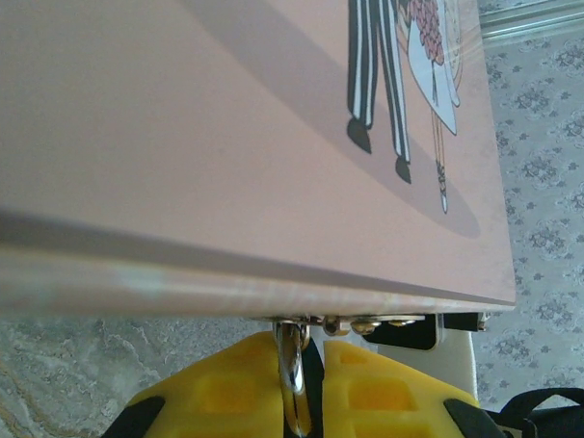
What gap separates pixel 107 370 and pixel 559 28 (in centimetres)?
77.1

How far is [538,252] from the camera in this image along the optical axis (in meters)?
0.605

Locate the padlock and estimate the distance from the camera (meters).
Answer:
[293, 368], 0.067 meters

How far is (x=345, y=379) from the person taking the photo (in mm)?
69

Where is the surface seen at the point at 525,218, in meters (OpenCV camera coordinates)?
(0.386, -0.002, 0.613)

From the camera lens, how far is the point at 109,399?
13.6cm

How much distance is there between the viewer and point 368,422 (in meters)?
0.057

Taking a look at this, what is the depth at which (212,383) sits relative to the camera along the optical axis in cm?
6.9

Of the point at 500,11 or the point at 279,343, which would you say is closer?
the point at 279,343

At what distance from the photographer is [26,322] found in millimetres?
111

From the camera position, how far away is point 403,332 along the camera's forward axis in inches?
7.63

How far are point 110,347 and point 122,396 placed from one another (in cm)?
2.0

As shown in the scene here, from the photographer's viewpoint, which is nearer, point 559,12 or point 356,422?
point 356,422

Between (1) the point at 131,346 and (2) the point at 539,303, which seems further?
(2) the point at 539,303

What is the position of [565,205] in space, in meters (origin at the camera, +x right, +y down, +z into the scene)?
(0.440, -0.022, 0.594)

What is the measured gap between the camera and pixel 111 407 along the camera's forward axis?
0.137 metres

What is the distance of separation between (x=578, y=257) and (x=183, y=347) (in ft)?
2.128

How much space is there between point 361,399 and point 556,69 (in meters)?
0.738
